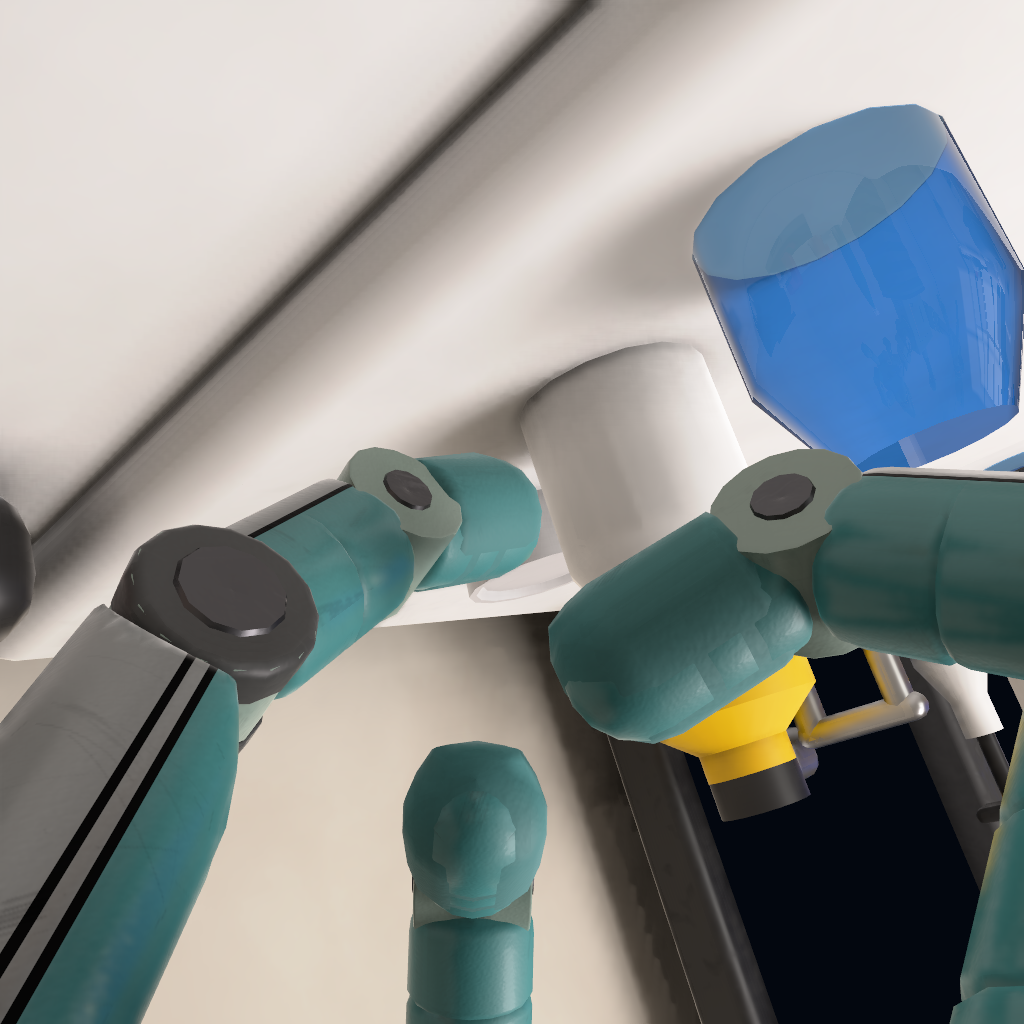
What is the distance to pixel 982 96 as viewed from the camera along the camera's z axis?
0.315m

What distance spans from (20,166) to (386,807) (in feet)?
2.773

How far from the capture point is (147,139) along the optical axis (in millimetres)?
275

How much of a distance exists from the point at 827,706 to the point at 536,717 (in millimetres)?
543

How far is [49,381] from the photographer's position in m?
0.378

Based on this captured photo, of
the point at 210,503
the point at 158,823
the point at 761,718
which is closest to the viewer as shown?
the point at 158,823

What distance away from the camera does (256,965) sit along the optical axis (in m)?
0.825

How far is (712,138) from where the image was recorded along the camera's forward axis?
29.1cm

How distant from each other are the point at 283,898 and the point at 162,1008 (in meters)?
0.142

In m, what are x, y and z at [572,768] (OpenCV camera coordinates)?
(0.083, 0.353, 1.245)

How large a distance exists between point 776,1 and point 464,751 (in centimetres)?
23.2

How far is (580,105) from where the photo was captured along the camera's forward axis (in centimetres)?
27.9

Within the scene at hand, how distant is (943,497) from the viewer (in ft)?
0.269

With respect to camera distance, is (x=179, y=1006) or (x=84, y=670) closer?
(x=84, y=670)

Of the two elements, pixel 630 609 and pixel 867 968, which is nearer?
pixel 630 609

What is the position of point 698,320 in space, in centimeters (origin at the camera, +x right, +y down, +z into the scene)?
(8.6, -8.8, 41.7)

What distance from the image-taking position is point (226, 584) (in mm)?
82

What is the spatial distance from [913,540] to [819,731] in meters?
1.012

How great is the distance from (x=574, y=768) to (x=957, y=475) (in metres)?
1.218

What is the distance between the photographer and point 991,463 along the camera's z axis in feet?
3.974

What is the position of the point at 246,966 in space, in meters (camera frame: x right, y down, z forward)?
(-0.240, 0.411, 0.818)

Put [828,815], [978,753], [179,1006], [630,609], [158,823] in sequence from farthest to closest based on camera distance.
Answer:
[978,753]
[828,815]
[179,1006]
[630,609]
[158,823]

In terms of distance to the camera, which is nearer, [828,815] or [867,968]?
[867,968]
